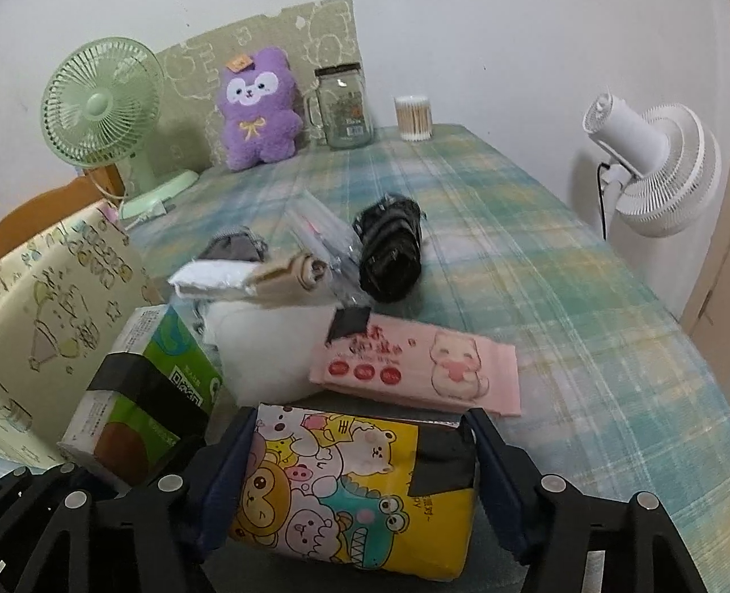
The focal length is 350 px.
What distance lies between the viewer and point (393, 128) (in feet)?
1.956

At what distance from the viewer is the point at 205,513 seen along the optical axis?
62 millimetres

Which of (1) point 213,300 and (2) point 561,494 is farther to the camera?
(1) point 213,300

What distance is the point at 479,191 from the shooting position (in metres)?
0.320

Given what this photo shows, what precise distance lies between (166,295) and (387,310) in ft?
0.615

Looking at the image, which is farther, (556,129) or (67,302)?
(556,129)

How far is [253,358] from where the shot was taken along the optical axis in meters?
0.152

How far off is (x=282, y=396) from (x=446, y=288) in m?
0.116

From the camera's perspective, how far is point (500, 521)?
0.231 feet

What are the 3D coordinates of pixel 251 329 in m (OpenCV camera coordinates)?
(-0.055, 0.016, 0.164)

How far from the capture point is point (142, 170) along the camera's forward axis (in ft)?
1.690

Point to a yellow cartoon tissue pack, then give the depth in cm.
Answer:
[354, 483], 8.5 cm

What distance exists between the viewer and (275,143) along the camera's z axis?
521 millimetres

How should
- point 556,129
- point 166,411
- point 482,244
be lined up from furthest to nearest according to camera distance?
point 556,129 → point 482,244 → point 166,411

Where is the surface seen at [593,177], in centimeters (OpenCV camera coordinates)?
(52.9, -28.9, 65.6)

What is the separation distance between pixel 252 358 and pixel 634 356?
19.5cm

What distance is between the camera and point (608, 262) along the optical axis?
0.676 feet

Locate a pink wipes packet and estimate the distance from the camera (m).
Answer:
(421, 370), 0.142 m

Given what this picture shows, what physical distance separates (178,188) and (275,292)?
1.636ft
